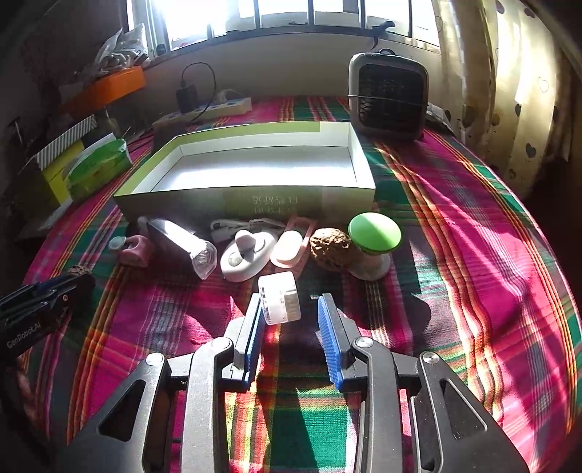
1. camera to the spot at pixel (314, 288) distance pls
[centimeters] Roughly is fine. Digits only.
14
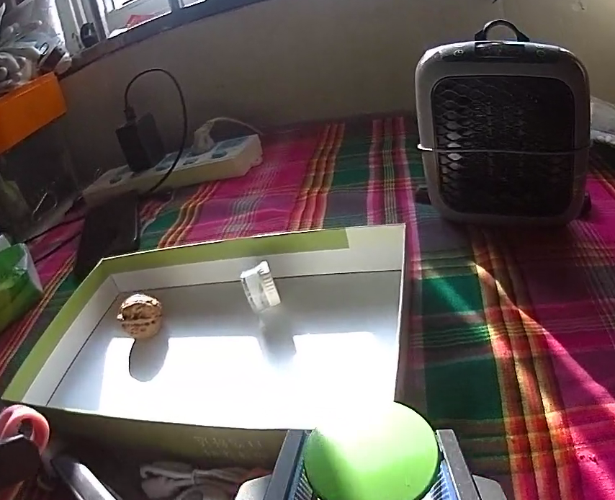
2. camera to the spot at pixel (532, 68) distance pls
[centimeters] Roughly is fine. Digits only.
23
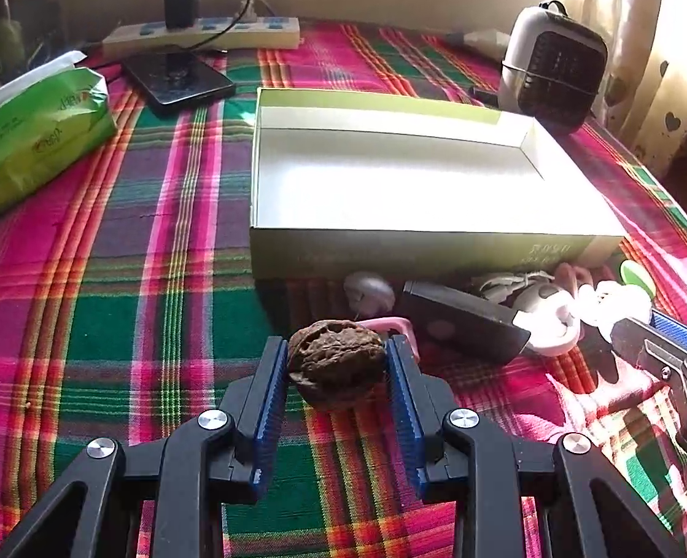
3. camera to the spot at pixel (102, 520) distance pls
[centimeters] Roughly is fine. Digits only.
5
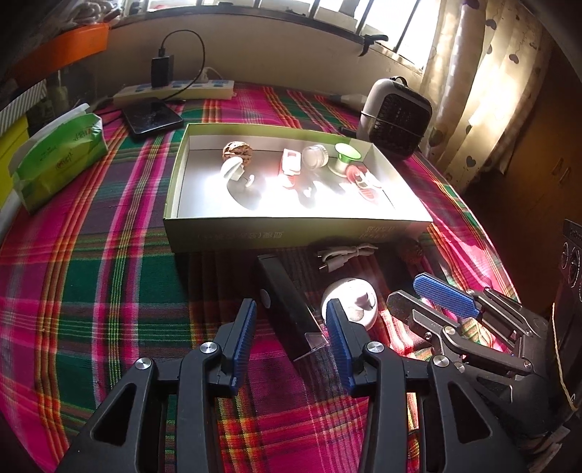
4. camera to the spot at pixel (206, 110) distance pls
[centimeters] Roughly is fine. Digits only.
30
